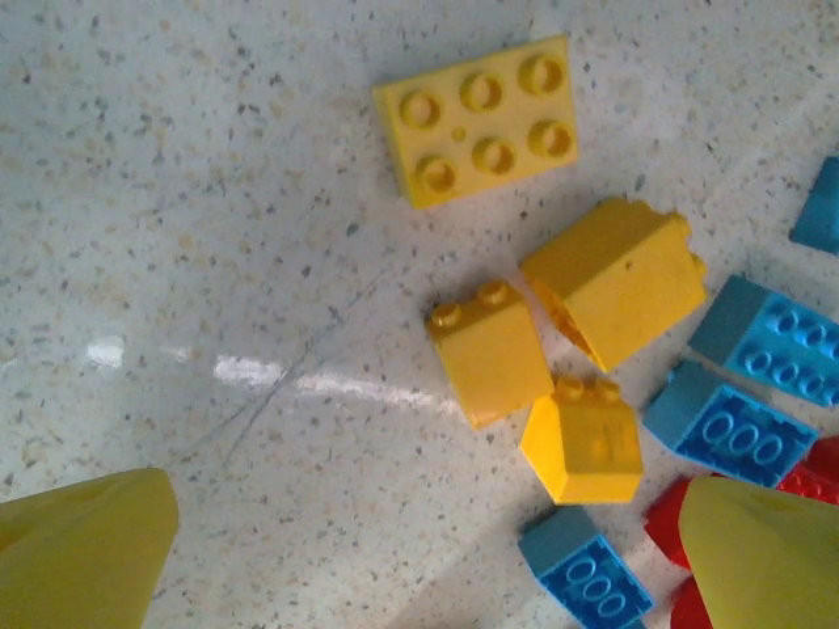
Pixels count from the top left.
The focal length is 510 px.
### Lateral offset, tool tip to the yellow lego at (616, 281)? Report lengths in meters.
Roughly 0.052 m right for the yellow lego at (616, 281).

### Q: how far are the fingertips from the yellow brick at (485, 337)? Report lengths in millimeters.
About 73 mm straight-line.

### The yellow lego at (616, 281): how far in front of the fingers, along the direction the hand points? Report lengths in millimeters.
64 mm in the pointing direction.

